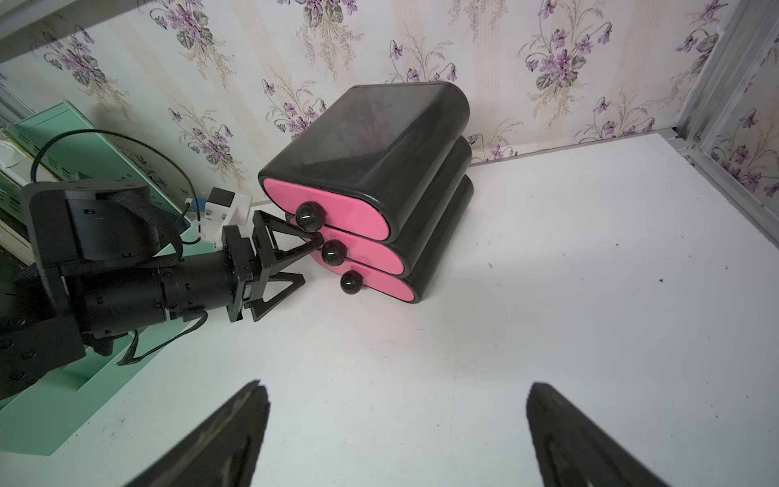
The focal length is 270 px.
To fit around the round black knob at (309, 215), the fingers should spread 29 millimeters.
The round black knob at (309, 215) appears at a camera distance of 279 millimeters.
